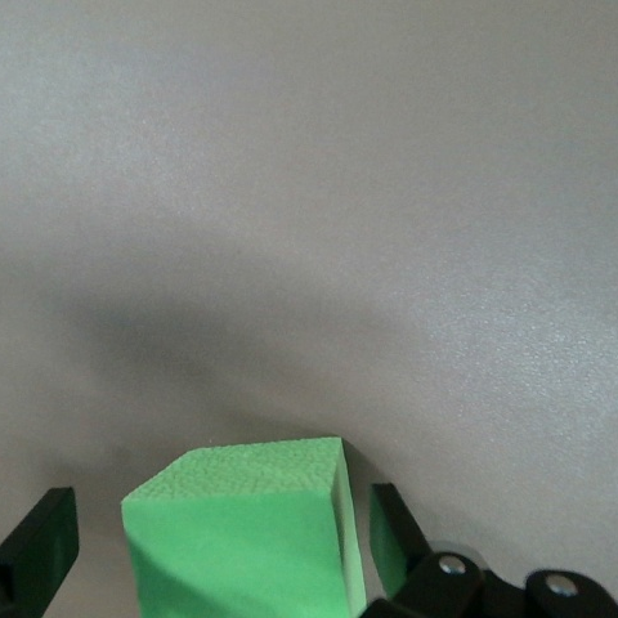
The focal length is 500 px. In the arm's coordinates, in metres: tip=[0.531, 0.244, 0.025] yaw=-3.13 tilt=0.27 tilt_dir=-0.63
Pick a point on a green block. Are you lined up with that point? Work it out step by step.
Green block: pixel (242, 531)
Where the gripper would land: (225, 492)
Gap right in the picture ≈ 0.014 m
Gap up in the picture ≈ 0.001 m
Picture right, in the arm's axes = (cos(yaw), sin(yaw)) = (cos(-3.13), sin(-3.13)) = (-1.000, -0.012)
Picture up, in the arm's axes = (-sin(yaw), cos(yaw)) = (0.012, -1.000)
Move = gap right · picture right + gap up · picture up = 0.014 · (-1.000, -0.012) + 0.001 · (0.012, -1.000) = (-0.014, -0.001) m
Target = tip + move = (0.531, 0.244) + (-0.014, -0.001) = (0.517, 0.243) m
Length of the move = √((-0.014)² + (-0.001)²) = 0.014 m
Lined up (within 0.02 m)? 0.014 < 0.02, so yes
